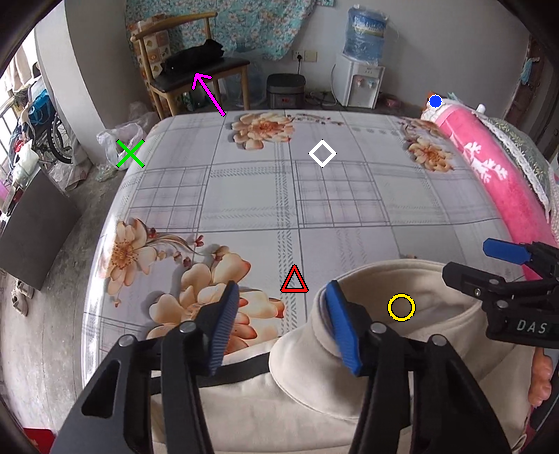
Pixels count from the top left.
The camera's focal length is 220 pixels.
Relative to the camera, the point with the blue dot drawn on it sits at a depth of 372 millimetres.
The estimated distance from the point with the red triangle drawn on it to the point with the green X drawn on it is 1162 millimetres.
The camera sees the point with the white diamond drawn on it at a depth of 262 millimetres.
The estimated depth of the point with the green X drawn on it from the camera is 873 millimetres.
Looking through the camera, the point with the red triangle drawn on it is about 179 millimetres away.
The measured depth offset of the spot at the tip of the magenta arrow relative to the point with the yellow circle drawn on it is 484 millimetres.
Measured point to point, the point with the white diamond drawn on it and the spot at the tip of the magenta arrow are 759 millimetres apart.
